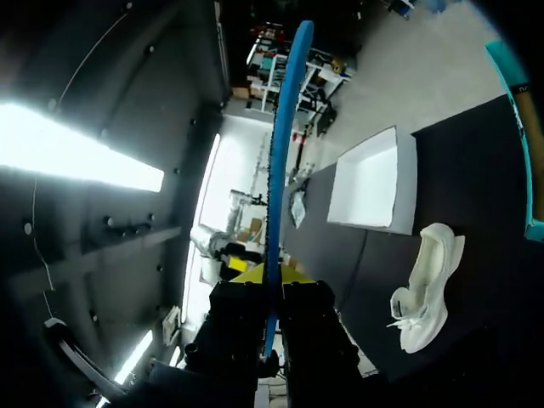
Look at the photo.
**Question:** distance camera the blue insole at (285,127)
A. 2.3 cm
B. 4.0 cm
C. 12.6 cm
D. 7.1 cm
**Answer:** D

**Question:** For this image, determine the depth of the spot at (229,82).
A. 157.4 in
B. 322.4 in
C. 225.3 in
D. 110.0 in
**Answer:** A

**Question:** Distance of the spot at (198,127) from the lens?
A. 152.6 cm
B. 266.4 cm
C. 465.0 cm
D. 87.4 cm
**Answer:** C

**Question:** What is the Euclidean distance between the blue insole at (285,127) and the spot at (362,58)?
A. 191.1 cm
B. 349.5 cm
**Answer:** B

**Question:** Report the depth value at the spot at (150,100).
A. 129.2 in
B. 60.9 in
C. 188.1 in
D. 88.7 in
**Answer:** D

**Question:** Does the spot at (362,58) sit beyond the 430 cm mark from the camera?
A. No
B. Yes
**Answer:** A

